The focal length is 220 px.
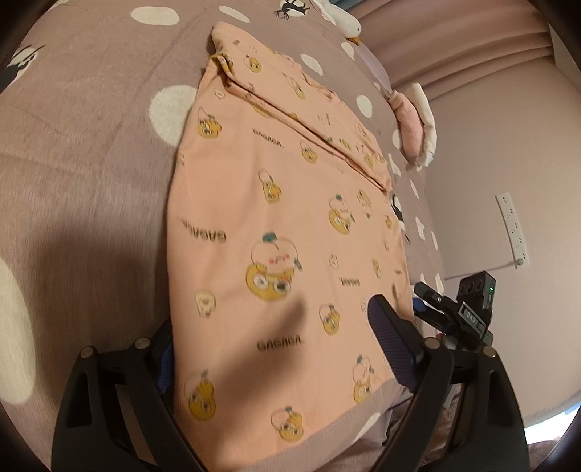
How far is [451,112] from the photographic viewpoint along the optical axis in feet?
3.47

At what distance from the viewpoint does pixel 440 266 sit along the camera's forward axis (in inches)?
24.56

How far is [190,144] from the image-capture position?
0.392 feet

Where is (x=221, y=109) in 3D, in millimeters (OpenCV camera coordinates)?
(-54, -100, 147)

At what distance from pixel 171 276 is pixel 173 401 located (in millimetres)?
64

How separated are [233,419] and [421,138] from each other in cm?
78.5

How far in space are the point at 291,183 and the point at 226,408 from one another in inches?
6.63

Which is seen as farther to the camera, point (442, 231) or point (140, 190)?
point (442, 231)

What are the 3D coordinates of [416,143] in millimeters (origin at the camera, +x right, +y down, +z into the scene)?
(405, -300, 589)

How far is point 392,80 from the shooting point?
1.11 m

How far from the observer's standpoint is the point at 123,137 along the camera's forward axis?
0.09 metres

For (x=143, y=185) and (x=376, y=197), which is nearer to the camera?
(x=143, y=185)

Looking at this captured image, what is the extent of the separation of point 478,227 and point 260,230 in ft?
4.07

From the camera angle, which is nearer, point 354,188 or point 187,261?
point 187,261

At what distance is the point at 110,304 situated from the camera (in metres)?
0.07

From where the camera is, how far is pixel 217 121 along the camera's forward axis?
14.1 cm

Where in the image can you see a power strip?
[511, 229]

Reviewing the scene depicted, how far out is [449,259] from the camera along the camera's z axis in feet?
3.11
